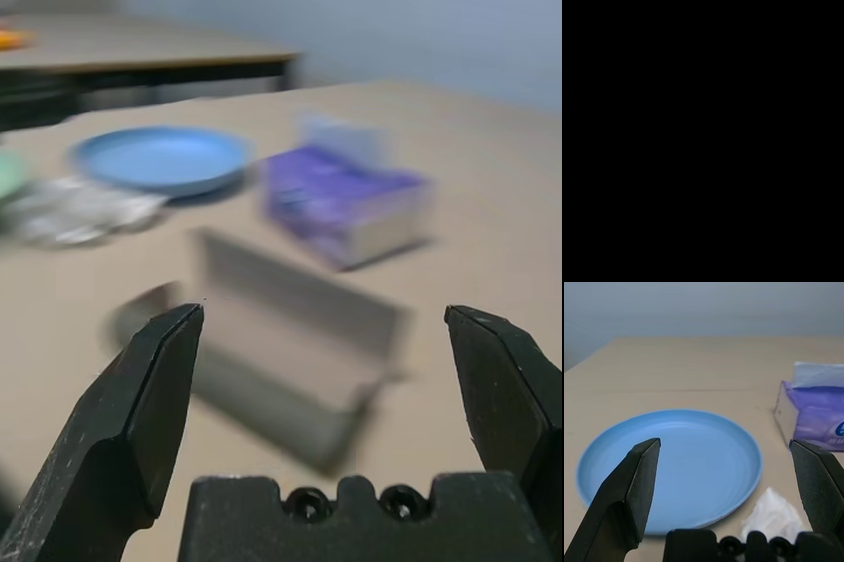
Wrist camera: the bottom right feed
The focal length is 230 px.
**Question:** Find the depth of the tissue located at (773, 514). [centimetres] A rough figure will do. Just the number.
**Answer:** 20

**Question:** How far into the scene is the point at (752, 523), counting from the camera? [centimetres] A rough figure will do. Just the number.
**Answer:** 19

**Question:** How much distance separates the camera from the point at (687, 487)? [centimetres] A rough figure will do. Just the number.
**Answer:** 23

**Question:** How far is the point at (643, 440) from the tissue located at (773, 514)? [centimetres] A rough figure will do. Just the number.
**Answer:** 17

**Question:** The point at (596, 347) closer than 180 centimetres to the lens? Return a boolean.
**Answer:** True

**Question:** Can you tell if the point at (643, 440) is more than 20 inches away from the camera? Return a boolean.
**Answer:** False

